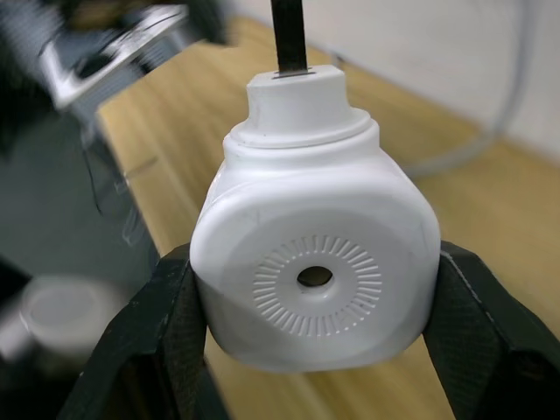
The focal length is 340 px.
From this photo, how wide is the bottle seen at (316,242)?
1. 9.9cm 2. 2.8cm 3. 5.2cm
3.
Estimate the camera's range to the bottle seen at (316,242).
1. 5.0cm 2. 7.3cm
2.
